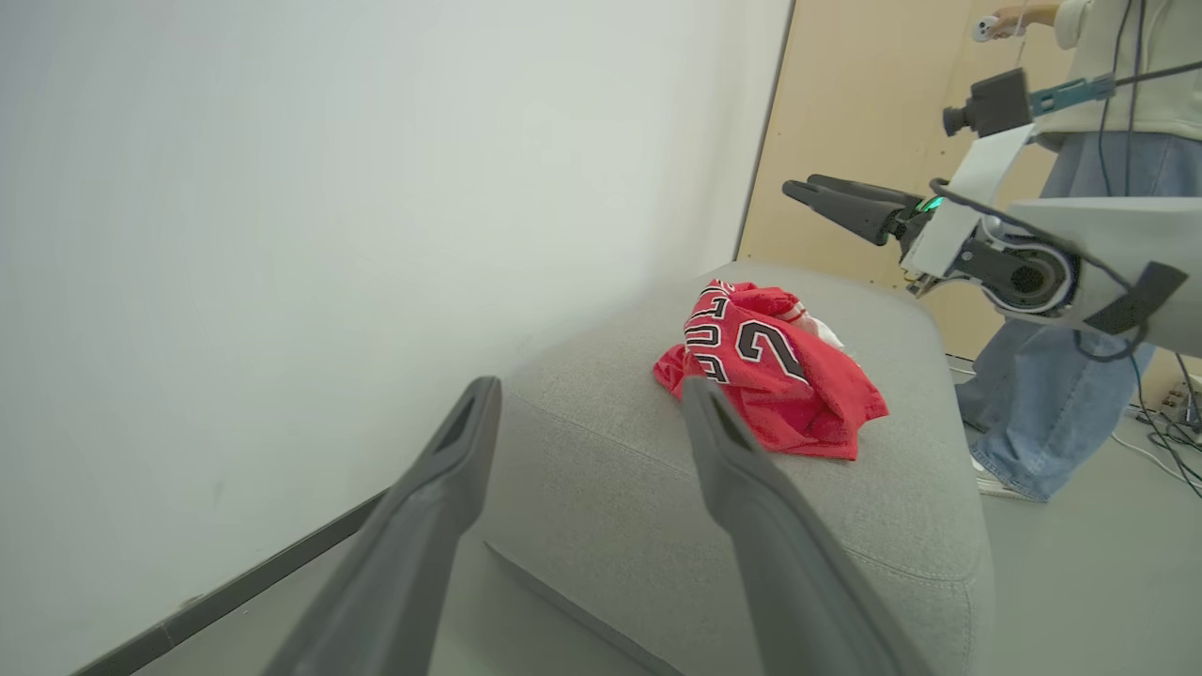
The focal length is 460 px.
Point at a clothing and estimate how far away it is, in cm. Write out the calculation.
Position in the image: (770, 366)
Edges: (689, 317), (861, 428)
Size in the image = √((861 - 689)² + (428 - 317)²) = 205 px
Real size ≈ 19.5 cm
Distance from the camera = focal length · real size / size in the image = 460 · 19.5 / 205 = 43.8 cm
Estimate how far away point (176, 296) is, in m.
0.471
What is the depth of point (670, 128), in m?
1.268
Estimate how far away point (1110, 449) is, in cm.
122.1
